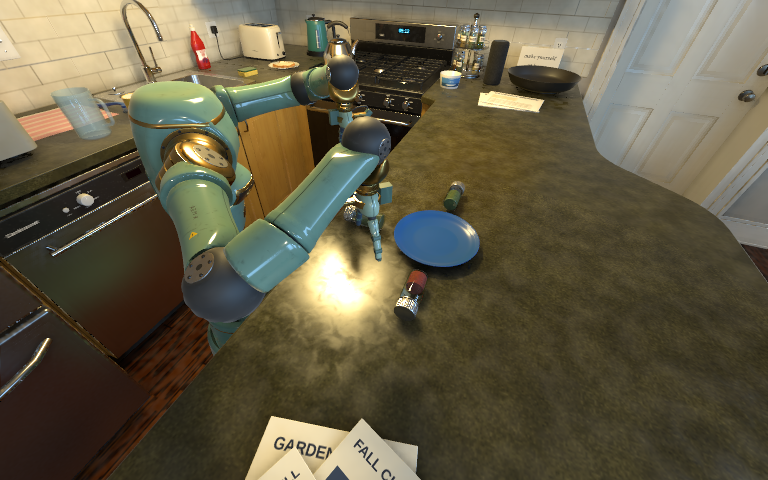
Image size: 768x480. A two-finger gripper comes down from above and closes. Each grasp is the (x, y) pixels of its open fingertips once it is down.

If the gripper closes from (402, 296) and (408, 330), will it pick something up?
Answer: Yes

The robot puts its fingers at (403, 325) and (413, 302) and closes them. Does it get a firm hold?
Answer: Yes

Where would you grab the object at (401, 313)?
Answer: [[390, 321], [421, 304]]

